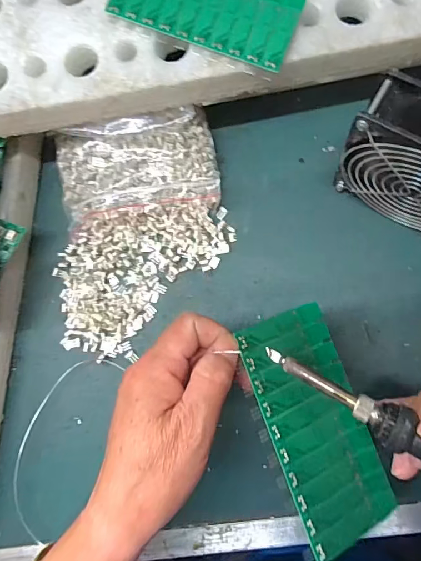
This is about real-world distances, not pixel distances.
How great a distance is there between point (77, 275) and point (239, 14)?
0.255 meters

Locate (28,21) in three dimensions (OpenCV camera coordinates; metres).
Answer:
(-0.140, -0.201, 0.300)

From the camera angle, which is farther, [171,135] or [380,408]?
[171,135]

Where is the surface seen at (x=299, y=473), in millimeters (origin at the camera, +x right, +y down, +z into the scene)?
(53, 113, 242)

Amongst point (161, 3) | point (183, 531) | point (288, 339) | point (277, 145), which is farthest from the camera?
point (277, 145)

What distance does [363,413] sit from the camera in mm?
205

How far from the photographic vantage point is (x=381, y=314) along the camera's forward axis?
32.8 cm

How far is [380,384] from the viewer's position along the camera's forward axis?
319 millimetres

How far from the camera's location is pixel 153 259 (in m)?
0.363

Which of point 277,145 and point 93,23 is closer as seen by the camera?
point 93,23

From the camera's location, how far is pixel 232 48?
0.273 metres

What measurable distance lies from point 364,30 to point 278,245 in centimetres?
17.9

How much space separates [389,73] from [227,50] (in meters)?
0.115

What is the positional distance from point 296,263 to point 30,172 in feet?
0.876

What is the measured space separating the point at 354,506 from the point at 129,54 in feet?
1.138

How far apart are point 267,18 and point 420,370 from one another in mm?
297

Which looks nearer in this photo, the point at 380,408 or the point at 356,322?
the point at 380,408

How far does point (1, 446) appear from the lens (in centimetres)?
36.6

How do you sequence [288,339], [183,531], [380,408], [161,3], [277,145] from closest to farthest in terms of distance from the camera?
[380,408]
[288,339]
[161,3]
[183,531]
[277,145]

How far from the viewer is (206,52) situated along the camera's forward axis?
0.281m

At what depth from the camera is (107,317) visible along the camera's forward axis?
35.6 centimetres

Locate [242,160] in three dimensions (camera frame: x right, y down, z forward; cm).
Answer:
(3.1, -11.5, 36.5)

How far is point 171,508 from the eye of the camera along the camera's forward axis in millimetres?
211
